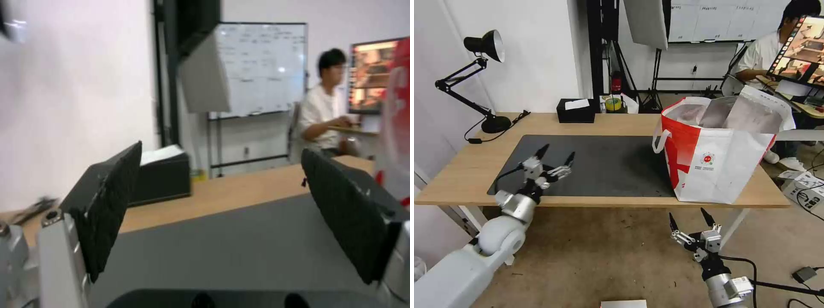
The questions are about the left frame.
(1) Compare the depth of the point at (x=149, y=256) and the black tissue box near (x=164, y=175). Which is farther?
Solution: black tissue box near (x=164, y=175)
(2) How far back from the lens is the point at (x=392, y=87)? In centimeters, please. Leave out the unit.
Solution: 35.8
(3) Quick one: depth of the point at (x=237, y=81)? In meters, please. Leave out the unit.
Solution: 2.899
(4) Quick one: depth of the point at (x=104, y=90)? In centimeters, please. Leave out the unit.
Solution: 66.1
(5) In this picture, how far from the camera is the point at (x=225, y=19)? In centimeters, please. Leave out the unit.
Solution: 272.6
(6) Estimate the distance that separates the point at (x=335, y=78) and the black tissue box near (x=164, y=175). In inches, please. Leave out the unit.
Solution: 79.5
